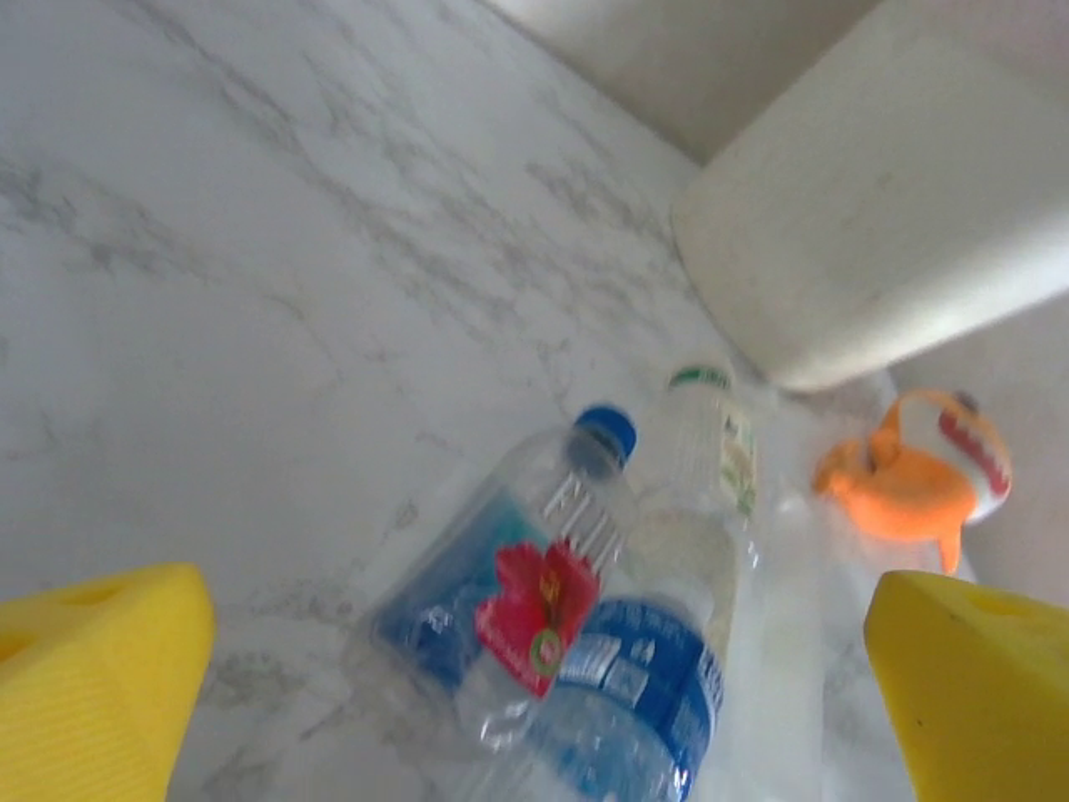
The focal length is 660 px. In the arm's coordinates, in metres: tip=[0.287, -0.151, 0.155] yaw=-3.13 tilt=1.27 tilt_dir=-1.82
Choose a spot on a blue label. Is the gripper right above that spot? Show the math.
Blue label: pixel (637, 655)
Where the gripper would land: (210, 733)
Error right in the picture ≈ 0.114 m
Error up in the picture ≈ 0.032 m
Picture right, in the arm's axes = (cos(yaw), sin(yaw)) = (cos(-3.13), sin(-3.13)) = (-1.000, -0.012)
Picture up, in the arm's axes = (-sin(yaw), cos(yaw)) = (0.012, -1.000)
Move = error right × picture right + error up × picture up = 0.114 × (-1.000, -0.012) + 0.032 × (0.012, -1.000) = (-0.114, -0.033) m
New position = tip + move = (0.287, -0.151) + (-0.114, -0.033) = (0.173, -0.184) m
Distance to move = √((-0.114)² + (-0.033)²) = 0.119 m
Lined up (within 0.02 m)? 0.119 ≥ 0.02, so no
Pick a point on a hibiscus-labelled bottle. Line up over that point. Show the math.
Hibiscus-labelled bottle: pixel (485, 622)
Where the gripper would land: (210, 733)
Error right in the picture ≈ 0.055 m
Error up in the picture ≈ 0.031 m
Picture right, in the arm's axes = (cos(yaw), sin(yaw)) = (cos(-3.13), sin(-3.13)) = (-1.000, -0.012)
Picture up, in the arm's axes = (-sin(yaw), cos(yaw)) = (0.012, -1.000)
Move = error right × picture right + error up × picture up = 0.055 × (-1.000, -0.012) + 0.031 × (0.012, -1.000) = (-0.055, -0.032) m
New position = tip + move = (0.287, -0.151) + (-0.055, -0.032) = (0.232, -0.183) m
Distance to move = √((-0.055)² + (-0.032)²) = 0.064 m
Already lined up (within 0.02 m)? 0.064 ≥ 0.02, so no
